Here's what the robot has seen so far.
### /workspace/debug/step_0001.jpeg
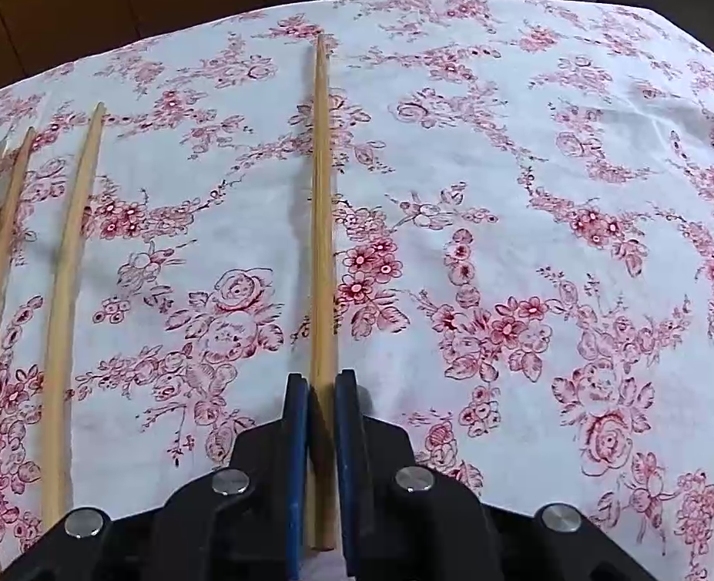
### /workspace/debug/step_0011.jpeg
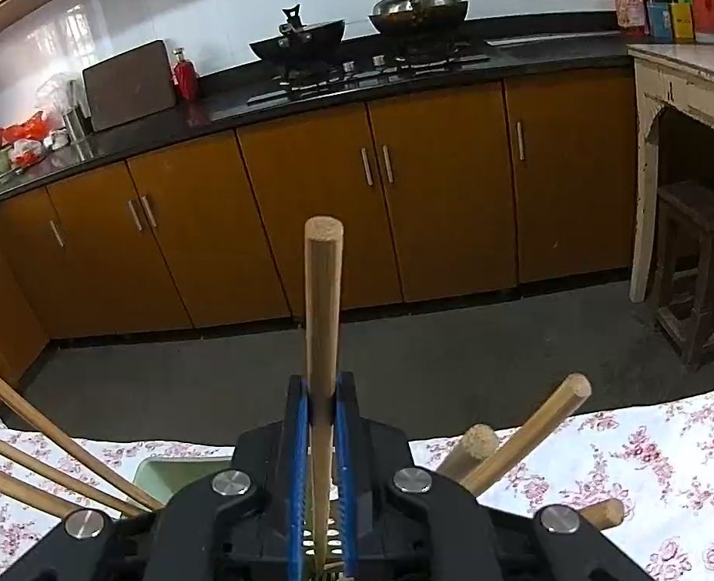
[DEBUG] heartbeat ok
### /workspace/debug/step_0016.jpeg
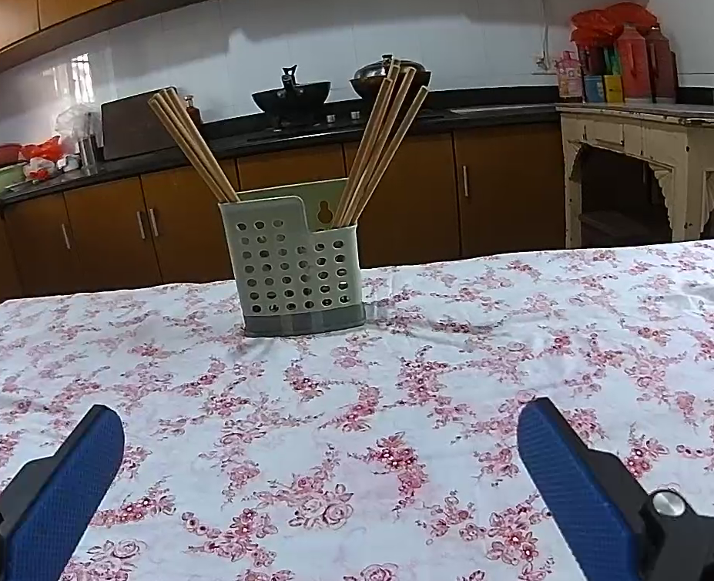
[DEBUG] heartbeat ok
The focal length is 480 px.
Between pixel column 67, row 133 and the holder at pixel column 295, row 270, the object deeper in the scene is pixel column 67, row 133.
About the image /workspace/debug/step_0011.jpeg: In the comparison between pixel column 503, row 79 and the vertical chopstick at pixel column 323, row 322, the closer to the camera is the vertical chopstick at pixel column 323, row 322.
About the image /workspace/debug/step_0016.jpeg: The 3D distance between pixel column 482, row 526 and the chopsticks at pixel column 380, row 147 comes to 317 mm.
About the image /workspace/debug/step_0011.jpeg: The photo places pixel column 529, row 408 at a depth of 1140 mm.
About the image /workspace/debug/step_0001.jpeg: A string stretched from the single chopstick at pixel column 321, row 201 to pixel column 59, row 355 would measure 109 mm.
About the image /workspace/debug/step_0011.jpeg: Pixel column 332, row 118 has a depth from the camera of 1232 mm.
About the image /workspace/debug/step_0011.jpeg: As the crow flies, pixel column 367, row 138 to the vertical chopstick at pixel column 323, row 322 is 1234 mm.
